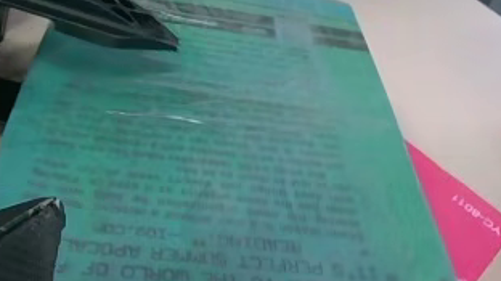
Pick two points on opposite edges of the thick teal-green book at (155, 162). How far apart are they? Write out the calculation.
Real size ≈ 15.9 cm
Edges: (0, 145), (421, 192)
Apparent size = √((421 − 0)² + (192 − 145)²) = 424 px
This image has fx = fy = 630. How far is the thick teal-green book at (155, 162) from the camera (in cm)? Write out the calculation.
Depth = focal length × real size / apparent size = 630 × 15.9 / 424 = 23.6 cm
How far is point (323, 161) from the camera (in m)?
0.25
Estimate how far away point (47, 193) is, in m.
0.19
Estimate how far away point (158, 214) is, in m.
0.21
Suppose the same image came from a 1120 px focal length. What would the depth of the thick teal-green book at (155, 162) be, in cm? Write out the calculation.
Depth = focal length × real size / apparent size = 1120 × 15.9 / 424 = 42.0 cm
